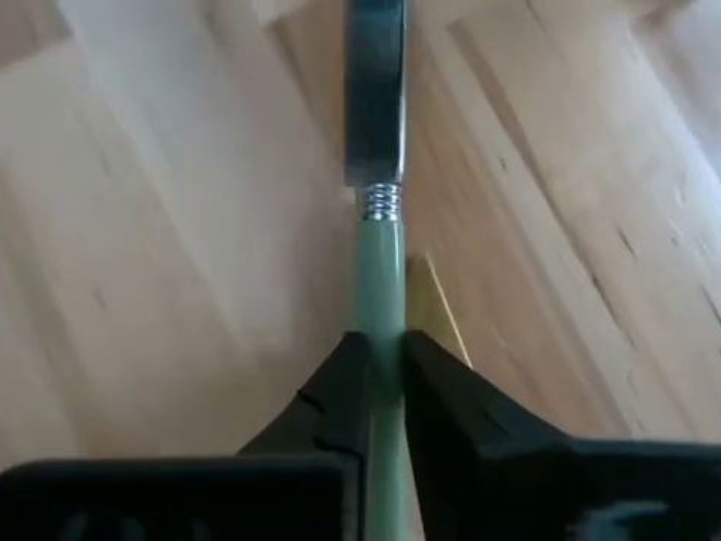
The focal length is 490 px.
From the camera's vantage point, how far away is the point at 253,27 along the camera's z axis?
12.8cm

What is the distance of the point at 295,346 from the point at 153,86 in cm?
7.6

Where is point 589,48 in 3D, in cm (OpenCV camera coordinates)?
(6.3, -6.1, 13.7)

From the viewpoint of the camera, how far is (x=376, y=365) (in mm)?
103

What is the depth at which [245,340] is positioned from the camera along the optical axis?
0.121 metres

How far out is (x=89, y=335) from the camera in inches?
4.59

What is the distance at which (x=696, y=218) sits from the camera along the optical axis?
0.136m

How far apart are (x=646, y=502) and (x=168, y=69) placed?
132 millimetres

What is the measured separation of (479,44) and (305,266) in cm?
7.7

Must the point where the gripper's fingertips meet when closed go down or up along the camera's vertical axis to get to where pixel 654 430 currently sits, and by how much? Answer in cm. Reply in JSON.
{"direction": "down", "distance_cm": 2.3}

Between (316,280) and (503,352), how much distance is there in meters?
0.052

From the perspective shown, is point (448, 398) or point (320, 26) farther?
point (320, 26)

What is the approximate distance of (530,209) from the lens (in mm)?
131

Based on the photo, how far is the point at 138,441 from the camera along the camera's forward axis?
11.6 centimetres

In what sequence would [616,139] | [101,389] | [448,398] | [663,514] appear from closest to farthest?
[663,514], [448,398], [101,389], [616,139]

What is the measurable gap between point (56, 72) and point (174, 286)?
0.063 m

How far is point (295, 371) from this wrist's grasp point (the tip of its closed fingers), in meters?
0.026

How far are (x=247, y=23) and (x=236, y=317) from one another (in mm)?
78

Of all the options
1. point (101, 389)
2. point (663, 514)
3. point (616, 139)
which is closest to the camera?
point (663, 514)

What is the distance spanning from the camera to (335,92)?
0.129 metres

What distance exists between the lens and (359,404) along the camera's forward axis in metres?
0.071

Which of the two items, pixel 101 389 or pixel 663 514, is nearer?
pixel 663 514

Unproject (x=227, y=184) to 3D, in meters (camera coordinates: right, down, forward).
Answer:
(-0.034, -0.022, 0.124)

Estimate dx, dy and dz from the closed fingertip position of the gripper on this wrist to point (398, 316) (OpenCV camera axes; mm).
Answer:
(3, -8, 3)

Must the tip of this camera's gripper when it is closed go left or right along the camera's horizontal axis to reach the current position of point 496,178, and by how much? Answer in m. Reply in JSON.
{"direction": "right", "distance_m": 0.030}

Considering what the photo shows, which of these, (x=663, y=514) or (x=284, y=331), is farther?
(x=284, y=331)

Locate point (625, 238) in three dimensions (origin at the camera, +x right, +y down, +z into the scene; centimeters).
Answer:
(7.1, -0.9, 13.4)
